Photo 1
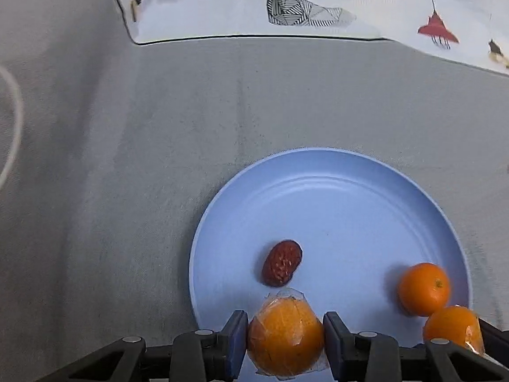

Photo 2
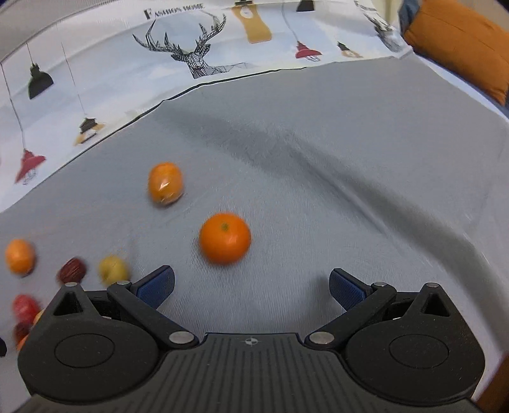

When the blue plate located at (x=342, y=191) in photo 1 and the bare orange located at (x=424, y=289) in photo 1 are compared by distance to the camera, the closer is the bare orange.
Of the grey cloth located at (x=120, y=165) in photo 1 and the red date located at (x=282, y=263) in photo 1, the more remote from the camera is the grey cloth.
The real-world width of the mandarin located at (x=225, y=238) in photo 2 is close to 4 cm.
